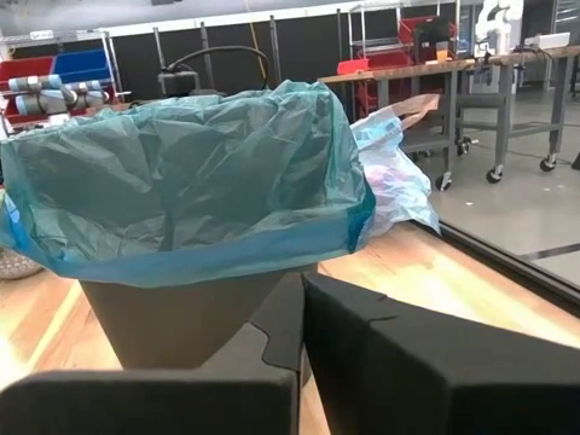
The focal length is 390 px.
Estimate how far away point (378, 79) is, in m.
3.053
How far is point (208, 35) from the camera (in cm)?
501.0
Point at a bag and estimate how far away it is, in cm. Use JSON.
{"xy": [192, 189], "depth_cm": 22.6}
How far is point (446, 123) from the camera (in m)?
3.401
